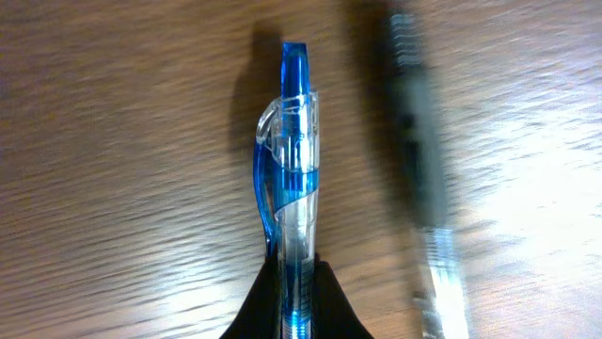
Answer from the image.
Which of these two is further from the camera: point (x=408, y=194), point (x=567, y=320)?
Of point (x=408, y=194) and point (x=567, y=320), the camera is farther from point (x=567, y=320).
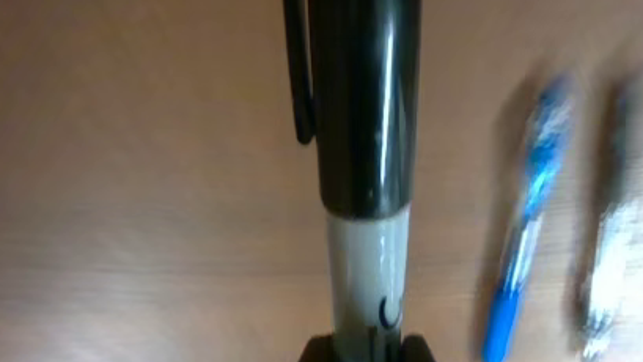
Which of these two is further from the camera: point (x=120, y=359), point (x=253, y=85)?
Of point (x=120, y=359) and point (x=253, y=85), the camera is farther from point (x=120, y=359).
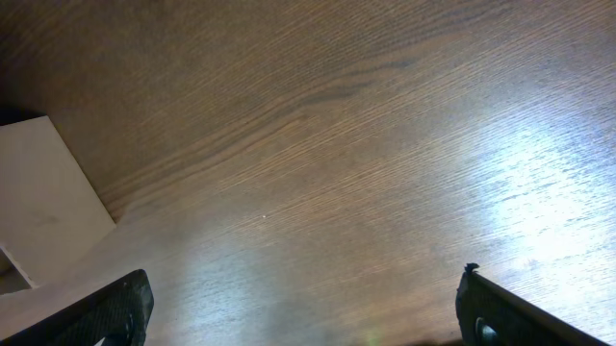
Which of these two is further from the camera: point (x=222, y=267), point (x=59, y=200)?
Of point (x=222, y=267) and point (x=59, y=200), the camera is farther from point (x=222, y=267).
